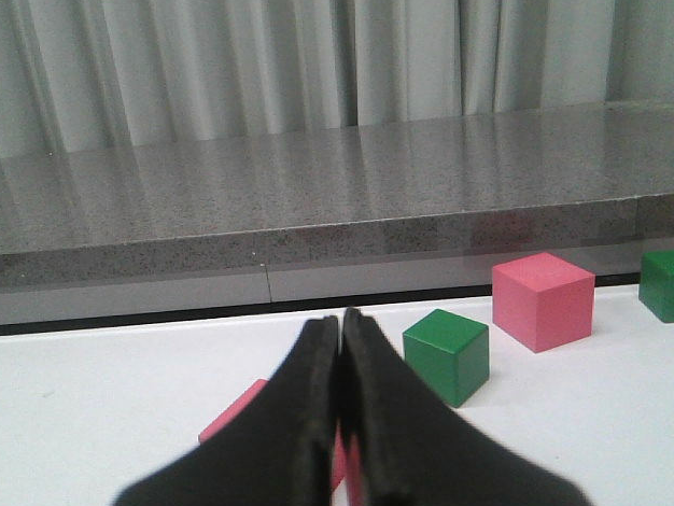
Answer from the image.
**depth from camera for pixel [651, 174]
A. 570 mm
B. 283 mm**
A

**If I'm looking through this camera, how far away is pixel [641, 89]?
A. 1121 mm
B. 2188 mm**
A

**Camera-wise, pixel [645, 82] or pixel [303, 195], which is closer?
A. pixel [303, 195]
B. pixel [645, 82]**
A

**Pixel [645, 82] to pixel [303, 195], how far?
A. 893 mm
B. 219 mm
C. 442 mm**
A

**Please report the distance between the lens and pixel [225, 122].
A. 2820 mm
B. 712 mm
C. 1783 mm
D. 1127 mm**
D

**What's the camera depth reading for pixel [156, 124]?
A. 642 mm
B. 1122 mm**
B

